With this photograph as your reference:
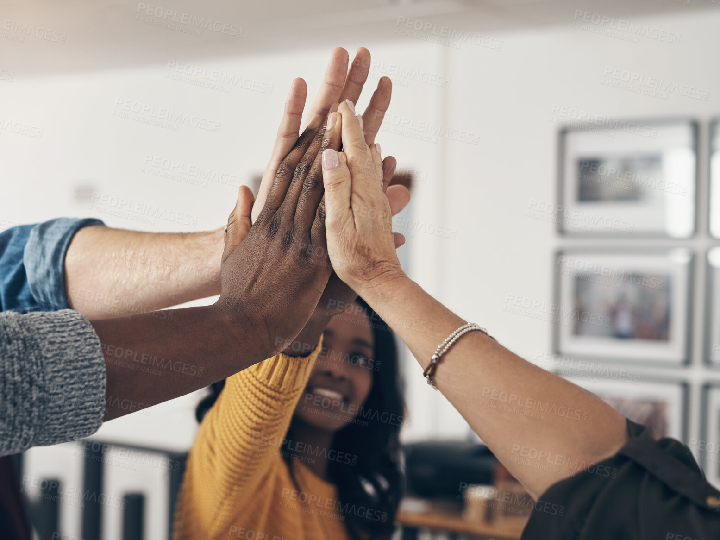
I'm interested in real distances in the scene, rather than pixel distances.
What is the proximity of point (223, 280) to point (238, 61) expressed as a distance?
2.50 meters

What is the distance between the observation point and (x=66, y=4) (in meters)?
2.29

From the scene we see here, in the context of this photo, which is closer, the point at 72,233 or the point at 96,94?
the point at 72,233

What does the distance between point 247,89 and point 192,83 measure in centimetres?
32

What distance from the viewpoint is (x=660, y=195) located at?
2276mm

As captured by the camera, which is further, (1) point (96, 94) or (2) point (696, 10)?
(1) point (96, 94)

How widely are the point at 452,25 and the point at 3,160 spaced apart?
2730 millimetres

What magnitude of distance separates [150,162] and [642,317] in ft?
8.21

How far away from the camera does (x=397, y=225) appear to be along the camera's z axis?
108 inches

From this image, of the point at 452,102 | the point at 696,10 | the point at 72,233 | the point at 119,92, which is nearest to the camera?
the point at 72,233

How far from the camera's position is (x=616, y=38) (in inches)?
90.9

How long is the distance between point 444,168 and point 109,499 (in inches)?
103

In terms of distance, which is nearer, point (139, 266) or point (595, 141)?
point (139, 266)

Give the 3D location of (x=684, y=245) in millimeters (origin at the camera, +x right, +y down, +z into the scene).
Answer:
(1244, -93, 2242)

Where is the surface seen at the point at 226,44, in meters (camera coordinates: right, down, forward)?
(-0.64, -1.07, 2.73)

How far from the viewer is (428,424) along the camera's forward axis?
8.57 feet

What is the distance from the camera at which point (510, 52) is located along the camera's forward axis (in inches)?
97.5

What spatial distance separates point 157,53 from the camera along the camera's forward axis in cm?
288

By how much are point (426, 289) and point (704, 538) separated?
2.21 metres

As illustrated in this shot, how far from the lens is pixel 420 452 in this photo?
7.28 feet

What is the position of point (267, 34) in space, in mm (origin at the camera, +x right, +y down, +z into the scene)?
(-420, -1070, 2607)

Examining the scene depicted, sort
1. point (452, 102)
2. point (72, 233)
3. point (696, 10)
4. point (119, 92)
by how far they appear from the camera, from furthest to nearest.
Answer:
point (119, 92) → point (452, 102) → point (696, 10) → point (72, 233)

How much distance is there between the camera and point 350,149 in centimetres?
81
